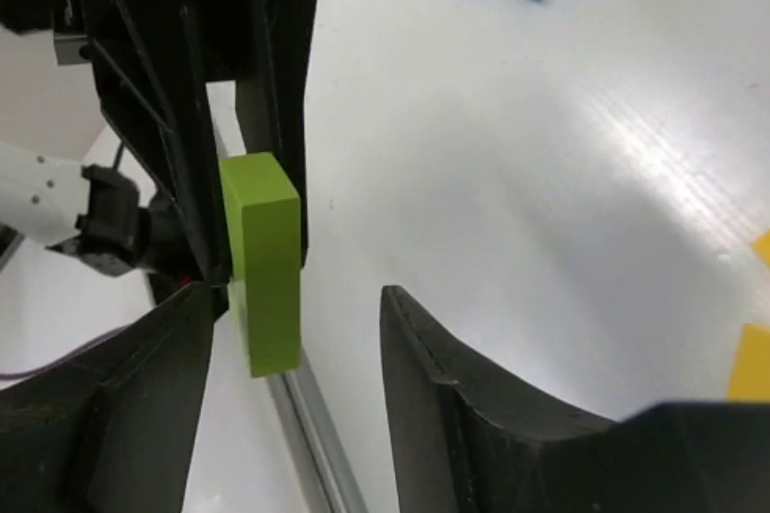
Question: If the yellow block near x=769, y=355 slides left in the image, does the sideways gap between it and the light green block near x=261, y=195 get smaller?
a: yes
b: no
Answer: a: yes

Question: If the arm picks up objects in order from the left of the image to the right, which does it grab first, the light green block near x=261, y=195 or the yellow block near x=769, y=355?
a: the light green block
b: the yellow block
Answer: a: the light green block

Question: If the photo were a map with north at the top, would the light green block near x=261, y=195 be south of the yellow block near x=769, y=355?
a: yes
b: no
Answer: b: no

